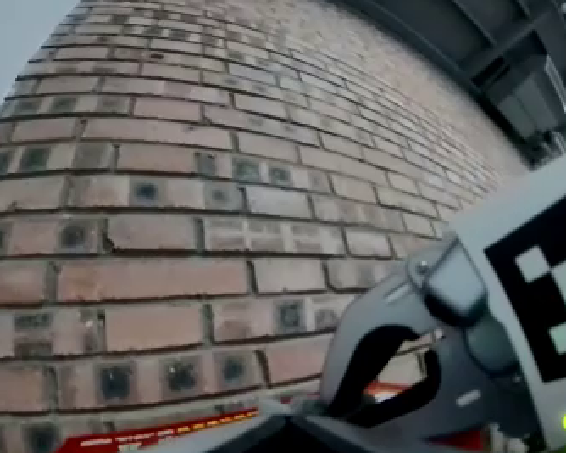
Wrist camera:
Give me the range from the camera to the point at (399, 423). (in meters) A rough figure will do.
roughly 0.10 meters

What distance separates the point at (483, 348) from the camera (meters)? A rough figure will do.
roughly 0.08 meters

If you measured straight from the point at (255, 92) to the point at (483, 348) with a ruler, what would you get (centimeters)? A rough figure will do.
roughly 58 centimeters

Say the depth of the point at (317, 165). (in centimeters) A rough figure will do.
roughly 50 centimeters

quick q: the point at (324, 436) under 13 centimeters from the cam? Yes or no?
yes

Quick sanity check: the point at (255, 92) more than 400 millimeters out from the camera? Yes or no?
yes

